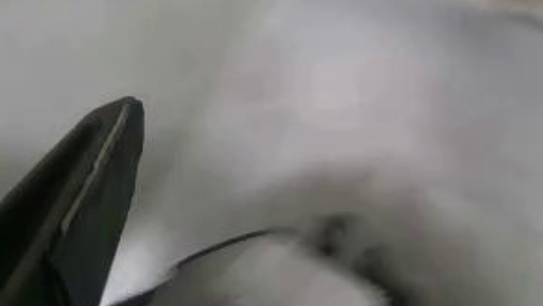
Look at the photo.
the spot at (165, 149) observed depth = 1.079m.
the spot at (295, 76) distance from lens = 1.041m.
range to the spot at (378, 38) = 0.984m.
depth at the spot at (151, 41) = 0.945m.
